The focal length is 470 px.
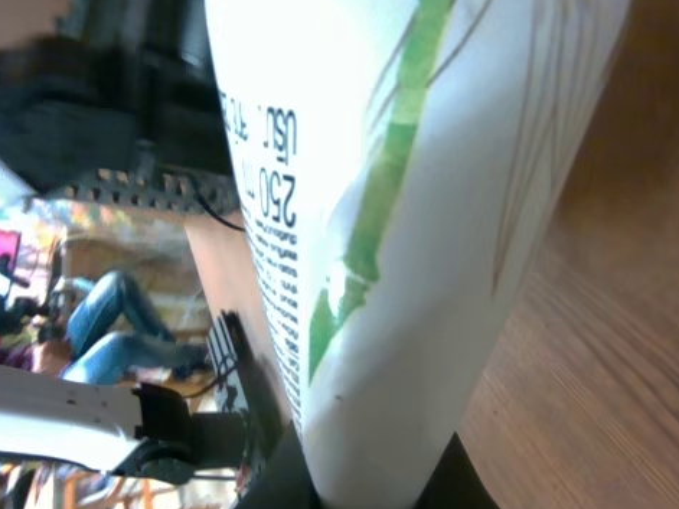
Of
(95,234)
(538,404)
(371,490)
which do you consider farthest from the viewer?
(95,234)

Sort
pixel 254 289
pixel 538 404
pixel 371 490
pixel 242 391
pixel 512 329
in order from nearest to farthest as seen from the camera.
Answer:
pixel 371 490
pixel 538 404
pixel 512 329
pixel 242 391
pixel 254 289

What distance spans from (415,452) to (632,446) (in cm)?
25.9

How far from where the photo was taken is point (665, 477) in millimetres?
237

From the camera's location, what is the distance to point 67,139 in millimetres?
261

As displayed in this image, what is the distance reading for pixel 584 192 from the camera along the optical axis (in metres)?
0.300

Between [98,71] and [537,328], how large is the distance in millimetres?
316

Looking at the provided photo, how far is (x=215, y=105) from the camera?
290 mm

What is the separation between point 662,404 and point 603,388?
32 millimetres

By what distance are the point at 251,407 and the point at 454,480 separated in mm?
548

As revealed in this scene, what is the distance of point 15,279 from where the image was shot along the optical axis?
6.926ft

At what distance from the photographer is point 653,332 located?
0.833 ft

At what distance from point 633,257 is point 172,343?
5.410 feet

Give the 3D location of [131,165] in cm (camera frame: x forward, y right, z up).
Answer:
(27.9, -12.1, 5.2)

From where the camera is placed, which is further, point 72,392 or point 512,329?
point 72,392

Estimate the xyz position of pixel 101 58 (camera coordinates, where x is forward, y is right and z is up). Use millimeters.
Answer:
(280, -140, 115)

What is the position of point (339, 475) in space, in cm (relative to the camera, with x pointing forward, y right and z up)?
(6.4, 0.0, -3.0)

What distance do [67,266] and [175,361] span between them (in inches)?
39.48

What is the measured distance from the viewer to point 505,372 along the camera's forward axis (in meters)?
0.325

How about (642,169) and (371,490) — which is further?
(642,169)

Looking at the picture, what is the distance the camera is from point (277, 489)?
0.061m

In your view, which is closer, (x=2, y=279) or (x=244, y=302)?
(x=244, y=302)

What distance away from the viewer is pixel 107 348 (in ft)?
5.159
